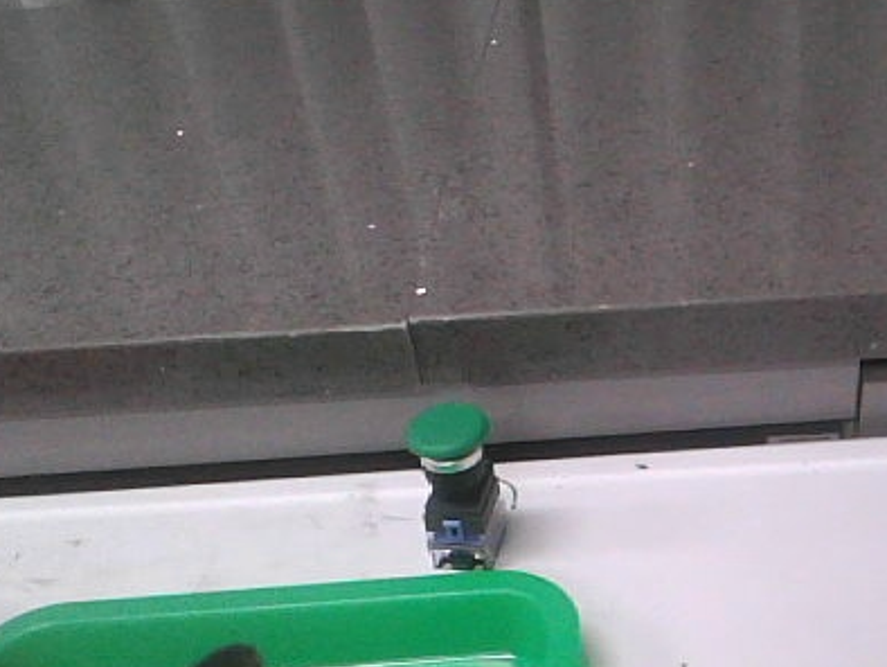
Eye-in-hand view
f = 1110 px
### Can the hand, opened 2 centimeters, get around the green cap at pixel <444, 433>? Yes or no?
No

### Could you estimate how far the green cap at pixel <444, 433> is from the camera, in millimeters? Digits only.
496

